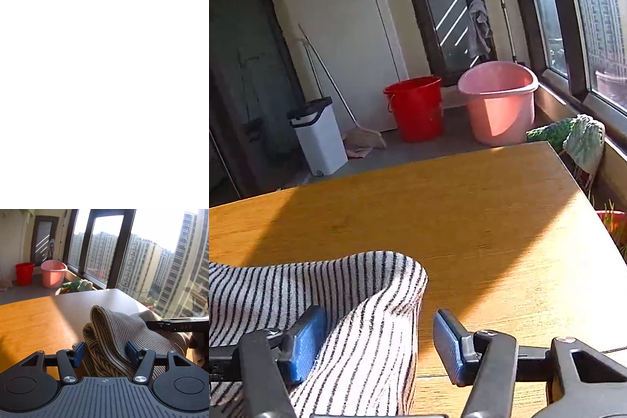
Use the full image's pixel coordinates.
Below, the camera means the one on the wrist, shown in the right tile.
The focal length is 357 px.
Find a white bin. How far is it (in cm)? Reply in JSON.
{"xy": [317, 135], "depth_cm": 181.0}
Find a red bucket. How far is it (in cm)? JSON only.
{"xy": [415, 106], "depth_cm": 189.6}
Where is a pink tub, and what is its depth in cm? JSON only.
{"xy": [499, 102], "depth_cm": 153.7}
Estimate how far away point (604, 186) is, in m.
1.063
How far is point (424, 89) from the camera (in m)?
1.842
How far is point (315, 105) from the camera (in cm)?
178.4
